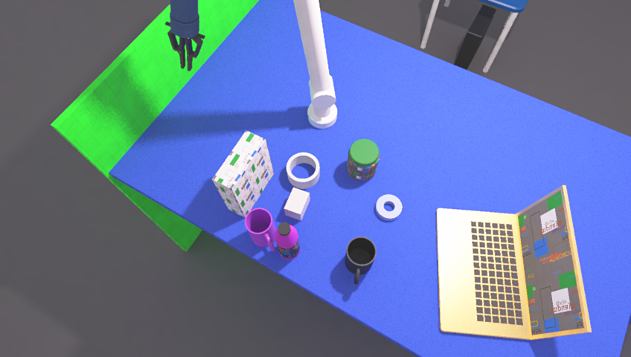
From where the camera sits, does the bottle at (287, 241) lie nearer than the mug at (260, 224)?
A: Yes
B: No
A
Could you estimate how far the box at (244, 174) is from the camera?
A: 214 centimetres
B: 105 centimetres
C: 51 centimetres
B
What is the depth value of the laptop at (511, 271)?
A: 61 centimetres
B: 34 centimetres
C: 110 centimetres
C
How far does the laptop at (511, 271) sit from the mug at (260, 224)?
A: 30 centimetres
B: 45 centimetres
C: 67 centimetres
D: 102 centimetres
C
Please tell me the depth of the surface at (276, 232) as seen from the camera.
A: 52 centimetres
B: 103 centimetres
B
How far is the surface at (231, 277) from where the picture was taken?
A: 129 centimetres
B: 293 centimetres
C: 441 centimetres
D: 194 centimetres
D
